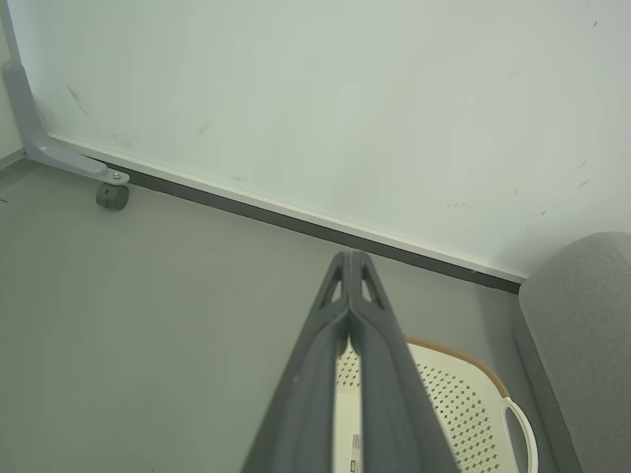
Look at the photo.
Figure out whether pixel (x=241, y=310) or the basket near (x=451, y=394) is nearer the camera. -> the basket near (x=451, y=394)
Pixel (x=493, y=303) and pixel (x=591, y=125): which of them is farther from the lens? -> pixel (x=493, y=303)
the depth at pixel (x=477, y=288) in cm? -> 77.8cm
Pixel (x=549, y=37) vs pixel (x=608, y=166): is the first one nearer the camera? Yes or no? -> yes
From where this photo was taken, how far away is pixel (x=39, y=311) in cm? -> 51.3cm
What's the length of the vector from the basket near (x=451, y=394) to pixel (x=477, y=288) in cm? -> 37.6cm
